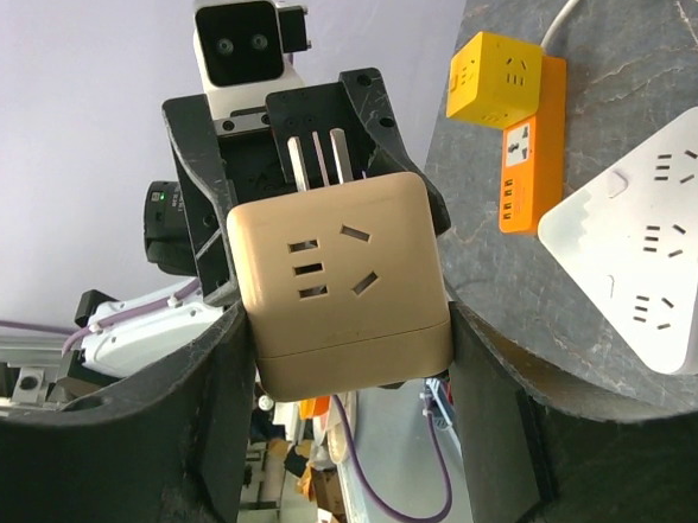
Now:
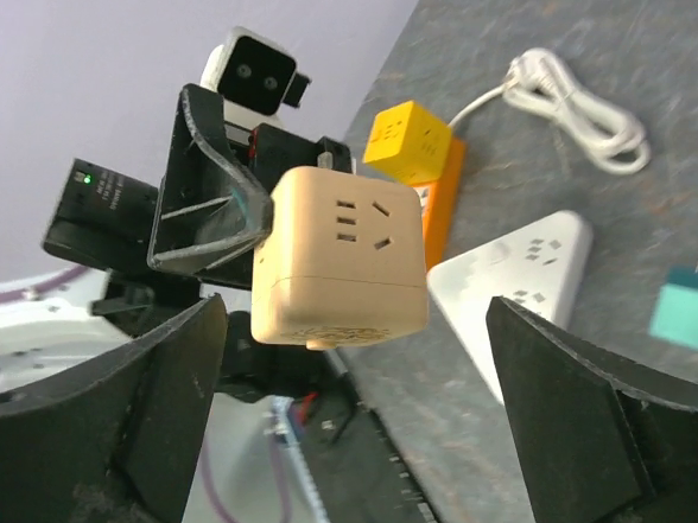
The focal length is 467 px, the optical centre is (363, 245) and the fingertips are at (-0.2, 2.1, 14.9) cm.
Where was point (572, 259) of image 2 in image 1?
out of view
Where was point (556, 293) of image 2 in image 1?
out of view
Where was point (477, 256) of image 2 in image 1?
[591, 193]
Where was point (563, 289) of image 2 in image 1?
out of view
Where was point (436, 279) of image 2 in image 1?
[547, 231]
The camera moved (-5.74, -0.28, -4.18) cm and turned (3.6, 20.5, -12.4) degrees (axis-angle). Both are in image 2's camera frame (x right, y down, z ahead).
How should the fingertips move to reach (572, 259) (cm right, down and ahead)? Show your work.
Same point in image 1: out of view, so can't triangulate
Estimated depth ≈ 33.8 cm
Right of the camera ≈ 15.3 cm
Down from the camera ≈ 1.0 cm
From the fingertips = (right, down, depth) - fingertips = (15.3, 1.0, 33.8) - (-0.2, 2.1, 14.9) = (15.5, -1.1, 18.9) cm
Would closing now pinch that exact spot? no
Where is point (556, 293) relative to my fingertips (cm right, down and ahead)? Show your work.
Same point in image 1: out of view, so can't triangulate
Estimated depth ≈ 33.4 cm
Right of the camera = (x - centre x) × depth / focal length = (556 - 363) × 33.4 / 467 = 13.8 cm
Down from the camera = (y - centre y) × depth / focal length = (293 - 245) × 33.4 / 467 = 3.4 cm
From the fingertips = (right, down, depth) - fingertips = (13.8, 3.4, 33.4) - (-0.2, 2.1, 14.9) = (14.0, 1.3, 18.5) cm
Would closing now pinch that exact spot? no
